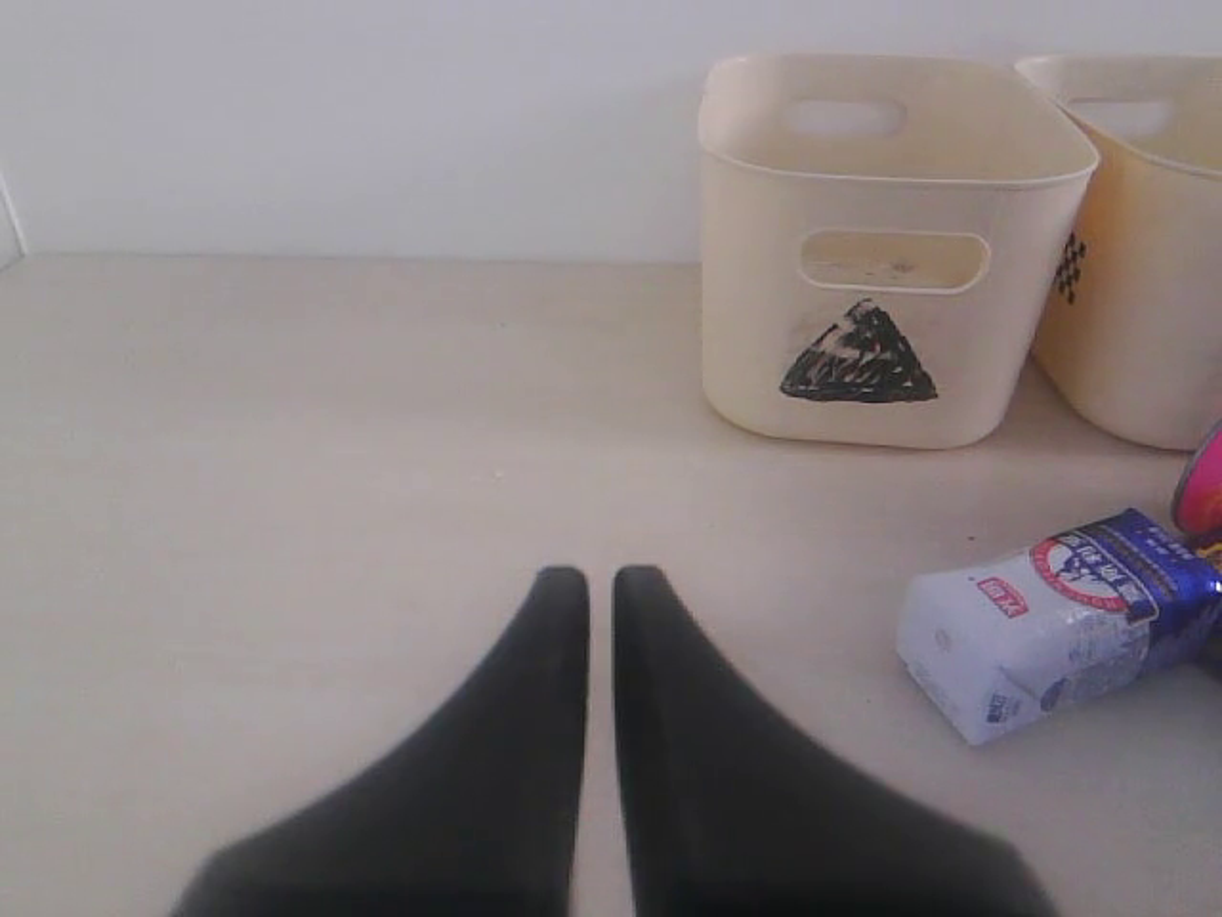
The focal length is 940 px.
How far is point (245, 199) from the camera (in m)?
0.680
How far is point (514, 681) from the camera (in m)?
0.086
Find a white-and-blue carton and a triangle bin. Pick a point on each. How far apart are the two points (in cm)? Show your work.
White-and-blue carton: pixel (1049, 621), depth ~ 31.9 cm
Triangle bin: pixel (879, 249), depth ~ 51.9 cm
Offset across the image ~ 16.1 cm
Depth offset = 51.9 - 31.9 = 20.0 cm
Straight-line distance = sqrt(offset across the image**2 + depth offset**2) = sqrt(16.1**2 + 20.0**2) = 25.7 cm
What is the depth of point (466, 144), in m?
0.648
